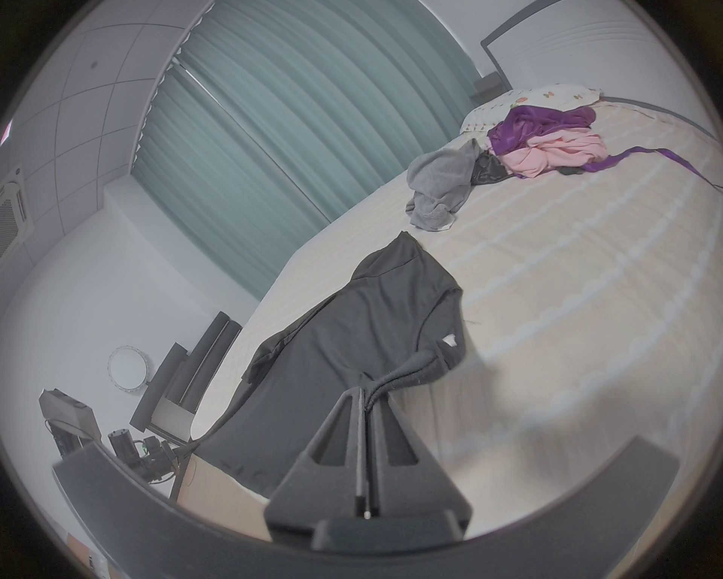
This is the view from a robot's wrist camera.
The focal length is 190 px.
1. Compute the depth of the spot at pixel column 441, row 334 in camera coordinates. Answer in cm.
The spot at pixel column 441, row 334 sits about 22.3 cm away.
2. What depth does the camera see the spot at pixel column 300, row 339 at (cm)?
44.1 cm or so.
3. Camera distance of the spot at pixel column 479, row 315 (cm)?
Depth: 20.4 cm.
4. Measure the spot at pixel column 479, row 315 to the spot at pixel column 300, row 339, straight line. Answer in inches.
Just about 14.8 in.
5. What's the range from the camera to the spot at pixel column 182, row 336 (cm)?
Close to 184.1 cm.
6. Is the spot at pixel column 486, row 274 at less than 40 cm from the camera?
yes
